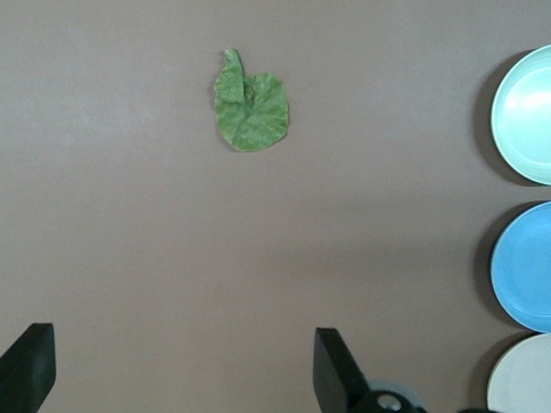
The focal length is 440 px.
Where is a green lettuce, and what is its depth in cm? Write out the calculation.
Location: (251, 107)
Endpoints: (214, 100), (287, 100)
Apparent size = 287 - 214 = 73 px
True size ≈ 10.5 cm
Distance from the camera = focal length * true size / apparent size = 440 * 10.5 / 73 = 63.3 cm
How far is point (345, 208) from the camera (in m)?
0.654
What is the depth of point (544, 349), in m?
0.654
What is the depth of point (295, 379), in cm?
67.8
